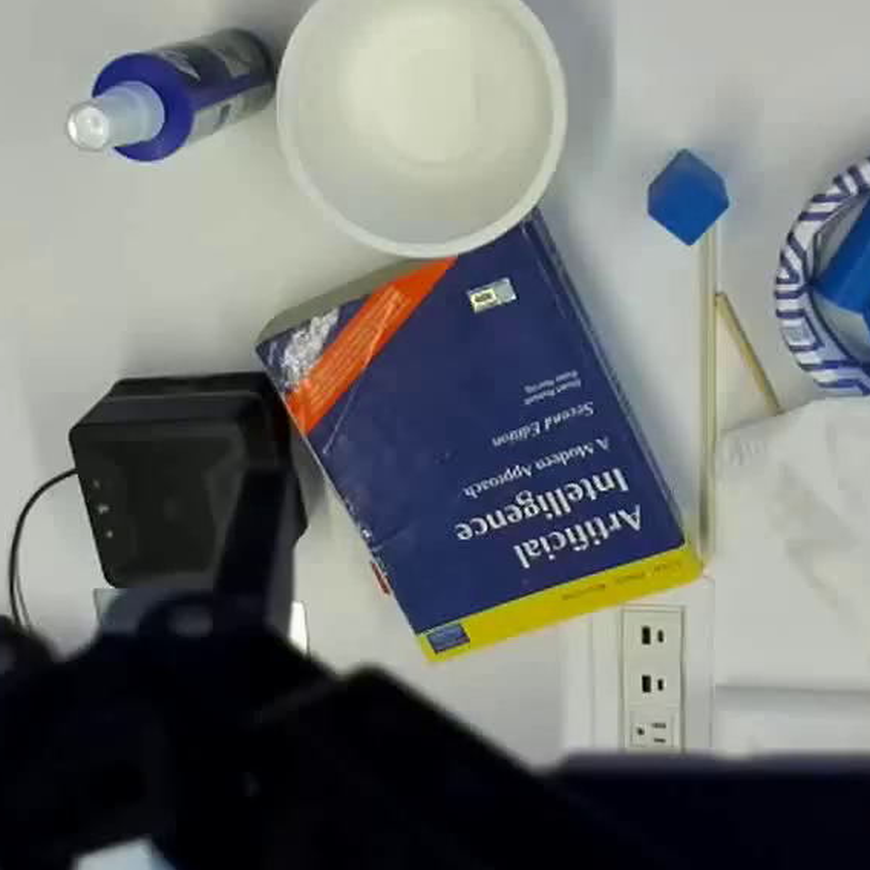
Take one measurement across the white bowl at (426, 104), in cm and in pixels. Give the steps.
Real size ≈ 16.1 cm
Opposite edges: (313, 4), (533, 209)
Size in pixels = √((533 − 313)² + (209 − 4)²) = 301 px
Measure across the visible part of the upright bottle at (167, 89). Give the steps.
Real size ≈ 4.5 cm
Opposite edges: (148, 51), (192, 139)
Size in pixels = √((192 − 148)² + (139 − 51)²) = 98 px
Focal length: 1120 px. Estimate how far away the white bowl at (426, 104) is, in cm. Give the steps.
Depth = focal length × real size / size in pixels = 1120 × 16.1 / 301 = 59.9 cm
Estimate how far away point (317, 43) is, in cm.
61.8
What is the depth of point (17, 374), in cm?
78.0
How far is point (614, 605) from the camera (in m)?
0.696
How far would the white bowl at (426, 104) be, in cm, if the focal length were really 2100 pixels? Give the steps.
Depth = focal length × real size / size in pixels = 2100 × 16.1 / 301 = 112.3 cm
